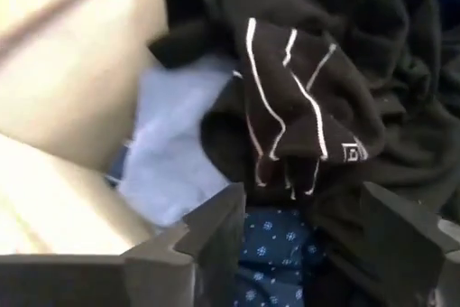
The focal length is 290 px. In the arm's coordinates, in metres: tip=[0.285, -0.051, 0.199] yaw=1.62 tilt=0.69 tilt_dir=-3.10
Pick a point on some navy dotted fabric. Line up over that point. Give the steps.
Navy dotted fabric: pixel (273, 252)
Where the gripper would land: (290, 213)
Gap right in the image ≈ -0.009 m
Gap up in the image ≈ -0.021 m
Image right, in the arm's axes = (cos(yaw), sin(yaw)) = (cos(1.62), sin(1.62)) = (-0.049, 0.999)
Image up, in the arm's axes = (-sin(yaw), cos(yaw)) = (-0.999, -0.049)
Move = gap right · image right + gap up · image up = -0.009 · (-0.049, 0.999) + (-0.021) · (-0.999, -0.049) = (0.021, -0.008) m
Goal = tip + move = (0.285, -0.051) + (0.021, -0.008) = (0.306, -0.059) m
Distance to move = √(0.021² + (-0.008)²) = 0.022 m
Lined up to begin with (within 0.02 m)? 0.022 ≥ 0.02, so no
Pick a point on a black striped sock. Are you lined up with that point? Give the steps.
Black striped sock: pixel (301, 99)
Where the gripper would land: (290, 213)
Gap right in the image ≈ 0.002 m
Gap up in the image ≈ 0.043 m
Image right, in the arm's axes = (cos(yaw), sin(yaw)) = (cos(1.62), sin(1.62)) = (-0.049, 0.999)
Image up, in the arm's axes = (-sin(yaw), cos(yaw)) = (-0.999, -0.049)
Move = gap right · image right + gap up · image up = 0.002 · (-0.049, 0.999) + 0.043 · (-0.999, -0.049) = (-0.043, 0.000) m
Goal = tip + move = (0.285, -0.051) + (-0.043, 0.000) = (0.242, -0.051) m
Distance to move = √((-0.043)² + 0.000²) = 0.043 m
Lined up (within 0.02 m)? 0.043 ≥ 0.02, so no
